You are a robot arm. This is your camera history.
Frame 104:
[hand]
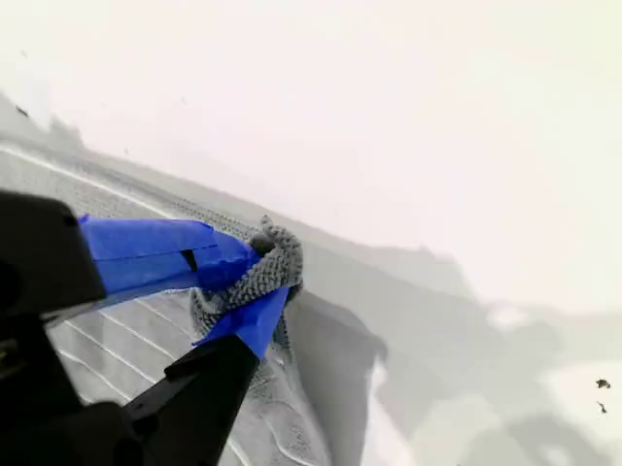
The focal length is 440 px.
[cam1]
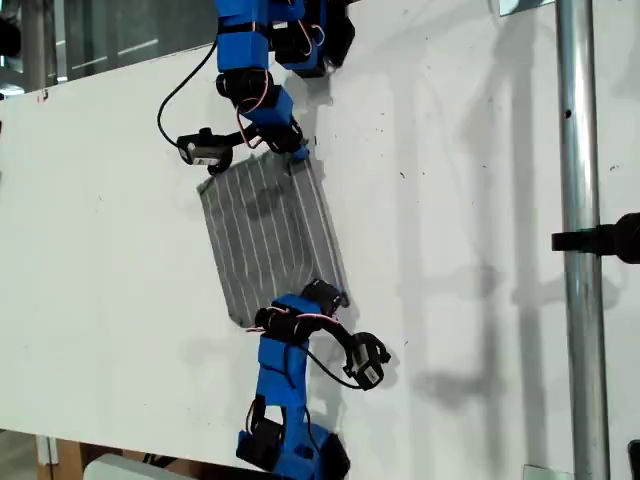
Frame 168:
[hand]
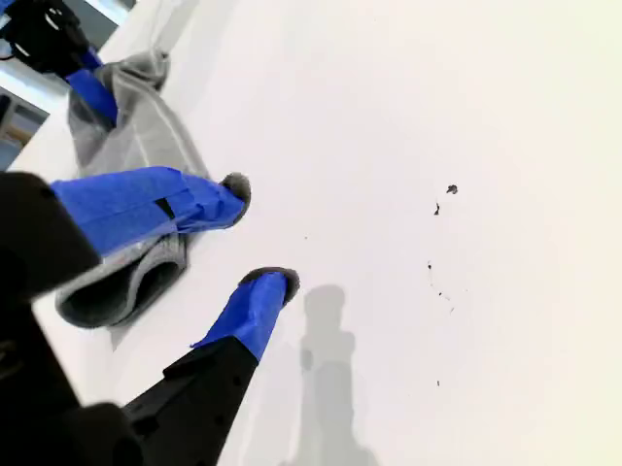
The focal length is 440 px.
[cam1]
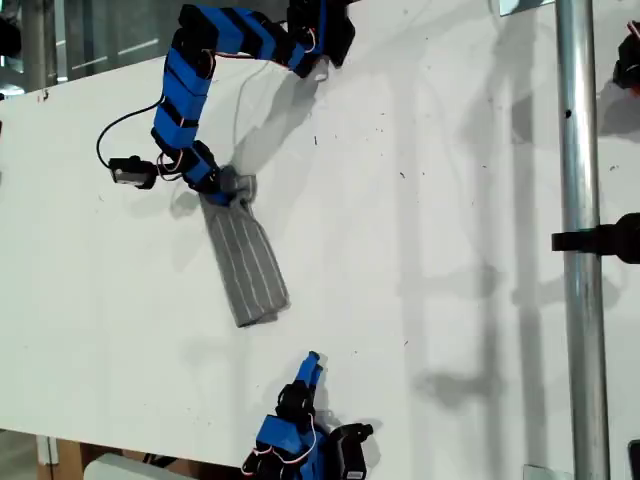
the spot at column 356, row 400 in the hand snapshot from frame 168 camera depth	0.145 m
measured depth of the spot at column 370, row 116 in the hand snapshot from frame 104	0.155 m
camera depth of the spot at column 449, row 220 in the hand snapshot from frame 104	0.151 m
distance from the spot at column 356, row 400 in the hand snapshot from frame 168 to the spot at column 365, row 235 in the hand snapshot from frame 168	0.061 m
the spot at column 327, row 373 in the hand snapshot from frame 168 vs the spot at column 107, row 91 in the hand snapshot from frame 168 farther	the spot at column 107, row 91 in the hand snapshot from frame 168
